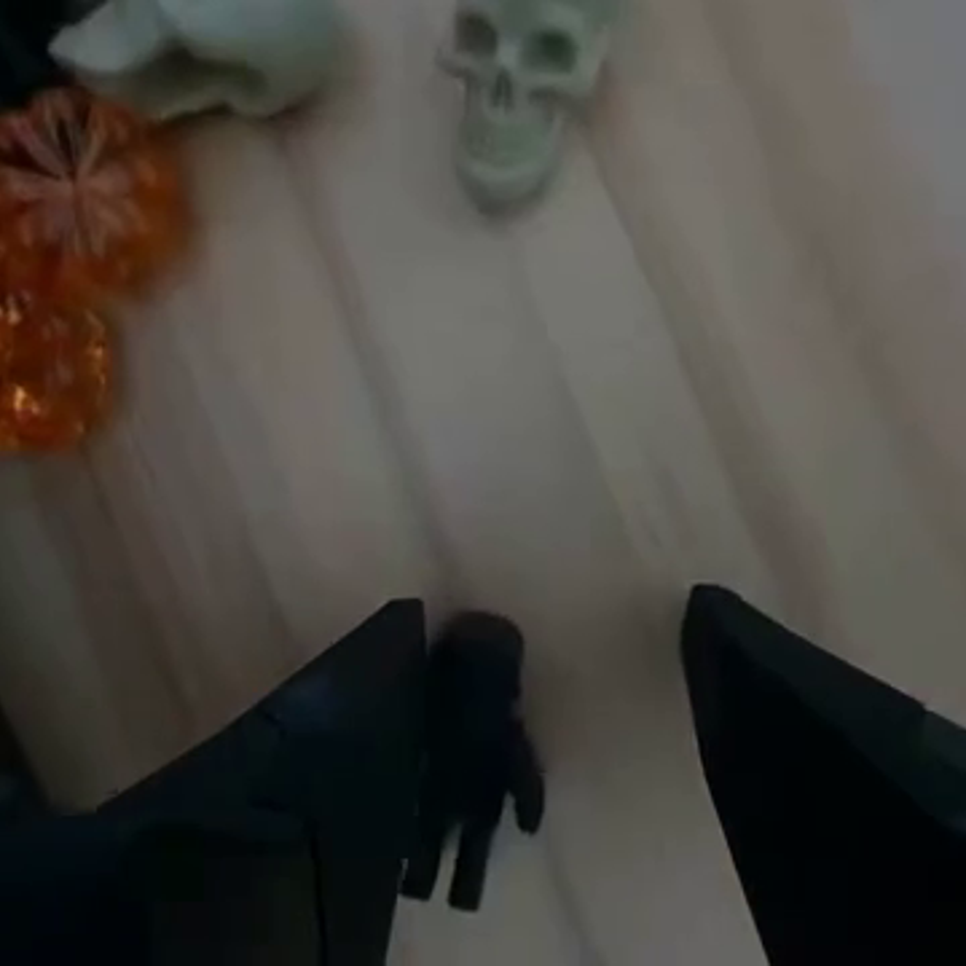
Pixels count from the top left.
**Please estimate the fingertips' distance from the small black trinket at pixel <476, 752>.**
Close to 17 millimetres.

